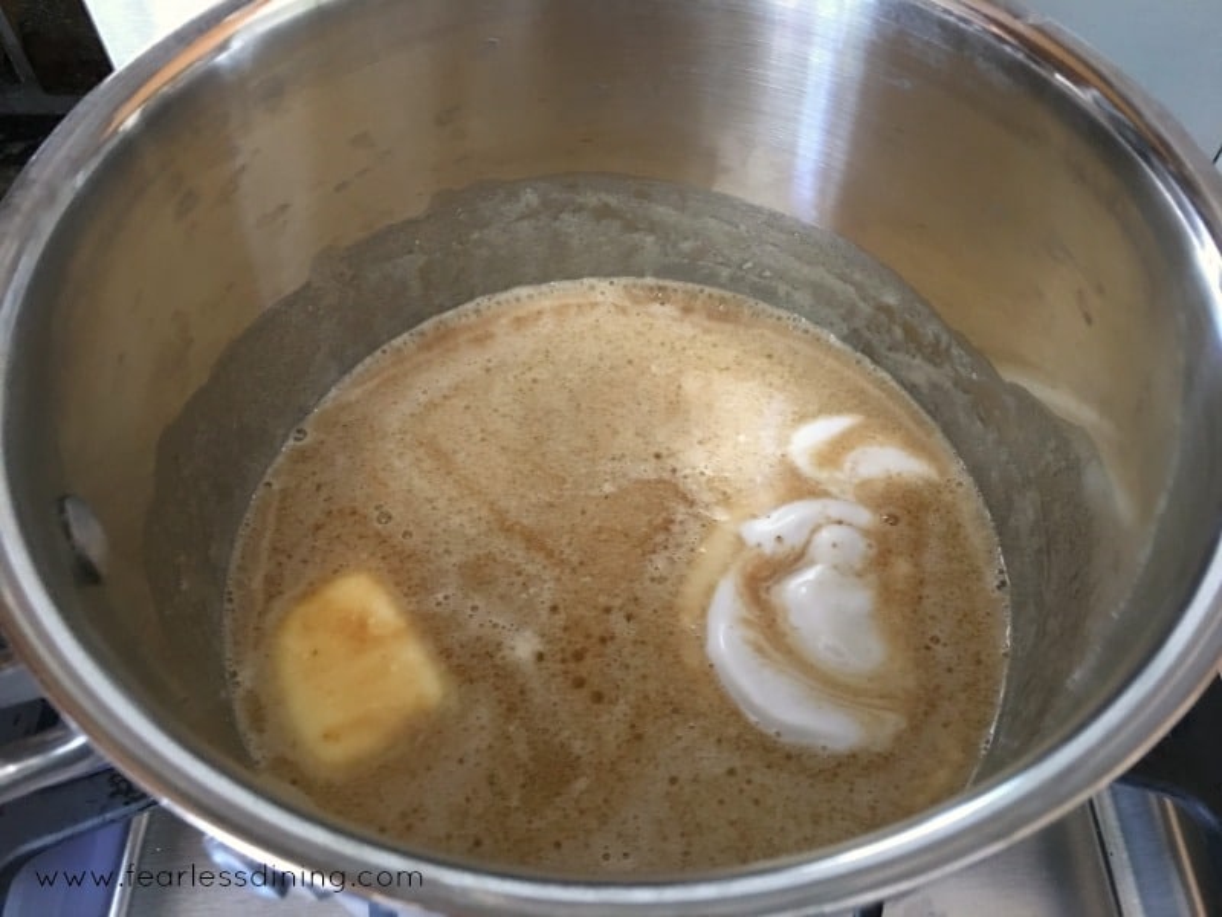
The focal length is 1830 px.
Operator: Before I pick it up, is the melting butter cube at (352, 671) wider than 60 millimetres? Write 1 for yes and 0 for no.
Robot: 0
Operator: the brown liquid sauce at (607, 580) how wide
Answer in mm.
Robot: roughly 152 millimetres
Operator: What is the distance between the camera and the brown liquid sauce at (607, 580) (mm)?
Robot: Roughly 358 millimetres from the viewpoint.
